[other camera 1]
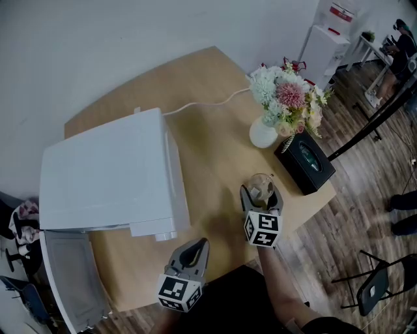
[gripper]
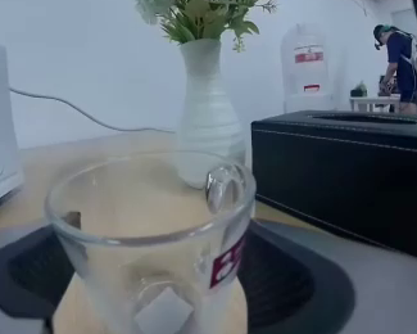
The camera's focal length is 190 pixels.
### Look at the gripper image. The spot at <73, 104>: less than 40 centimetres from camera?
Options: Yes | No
No

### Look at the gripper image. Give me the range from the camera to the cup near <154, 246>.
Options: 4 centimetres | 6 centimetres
6 centimetres

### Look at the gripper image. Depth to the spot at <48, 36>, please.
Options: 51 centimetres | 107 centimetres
51 centimetres

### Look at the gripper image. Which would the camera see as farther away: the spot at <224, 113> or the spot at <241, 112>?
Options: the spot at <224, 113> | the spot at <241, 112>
the spot at <241, 112>

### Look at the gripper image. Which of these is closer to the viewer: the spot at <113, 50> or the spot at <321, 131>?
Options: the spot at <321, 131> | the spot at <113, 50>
the spot at <321, 131>

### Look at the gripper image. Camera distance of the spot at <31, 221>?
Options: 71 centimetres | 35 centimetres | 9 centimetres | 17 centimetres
17 centimetres

